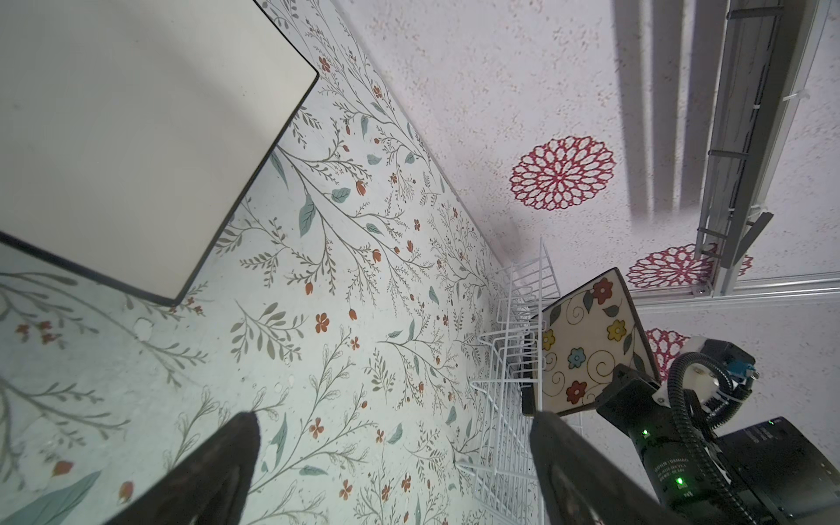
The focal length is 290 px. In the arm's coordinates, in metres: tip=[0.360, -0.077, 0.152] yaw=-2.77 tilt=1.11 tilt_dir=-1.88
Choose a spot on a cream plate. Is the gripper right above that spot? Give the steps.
Cream plate: pixel (136, 136)
Going straight down, the gripper lands at: (199, 397)
Gap right in the picture: about -0.061 m
Gap up in the picture: about 0.133 m
Picture right, in the arm's axes = (cos(yaw), sin(yaw)) = (cos(-2.77), sin(-2.77)) = (-0.932, -0.363)
Picture up, in the arm's axes = (-sin(yaw), cos(yaw)) = (0.363, -0.932)
Move = gap right * picture right + gap up * picture up = -0.061 * (-0.932, -0.363) + 0.133 * (0.363, -0.932) = (0.105, -0.102) m
Goal = tip + move = (0.360, -0.077) + (0.105, -0.102) = (0.465, -0.179) m
Distance to move = sqrt(0.105^2 + (-0.102)^2) = 0.146 m
Lined up (within 0.02 m)? 0.146 >= 0.02, so no
